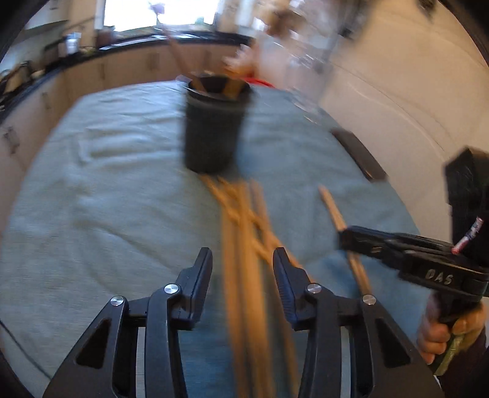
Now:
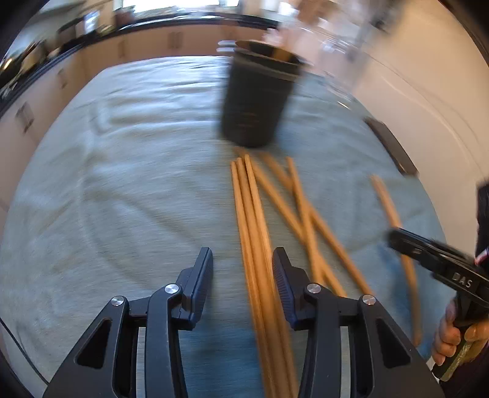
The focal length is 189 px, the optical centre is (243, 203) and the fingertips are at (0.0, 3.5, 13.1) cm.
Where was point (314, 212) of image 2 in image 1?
[270, 229]
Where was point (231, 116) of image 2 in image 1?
[190, 149]
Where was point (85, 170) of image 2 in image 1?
[70, 201]
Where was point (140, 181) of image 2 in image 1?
[118, 210]
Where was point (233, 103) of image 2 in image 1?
[191, 139]
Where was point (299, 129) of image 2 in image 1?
[260, 150]
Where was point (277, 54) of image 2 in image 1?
[230, 86]
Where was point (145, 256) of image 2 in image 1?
[127, 275]
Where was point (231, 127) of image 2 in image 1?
[191, 159]
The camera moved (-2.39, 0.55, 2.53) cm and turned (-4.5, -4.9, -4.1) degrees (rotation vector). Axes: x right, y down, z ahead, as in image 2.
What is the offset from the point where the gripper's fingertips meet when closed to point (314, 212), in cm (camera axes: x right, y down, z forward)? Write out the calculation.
Same point in image 1: (270, 229)
Lens distortion: too large to triangulate
Depth ≈ 16.7 cm
Right of the camera ≈ 6.6 cm
Down from the camera ≈ 0.8 cm
From the fingertips = (right, down, depth) − fingertips = (6.6, 0.8, 16.7) − (0.0, 3.5, 13.1) = (6.6, -2.7, 3.6) cm
Between the fingers? no
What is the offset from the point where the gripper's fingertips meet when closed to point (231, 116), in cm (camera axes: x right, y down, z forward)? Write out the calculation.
Same point in image 1: (190, 149)
Lens distortion: too large to triangulate
Depth ≈ 17.7 cm
Right of the camera ≈ -1.2 cm
Down from the camera ≈ -8.9 cm
From the fingertips = (right, down, depth) − fingertips = (-1.2, -8.9, 17.7) − (0.0, 3.5, 13.1) = (-1.2, -12.4, 4.6) cm
Between the fingers? no
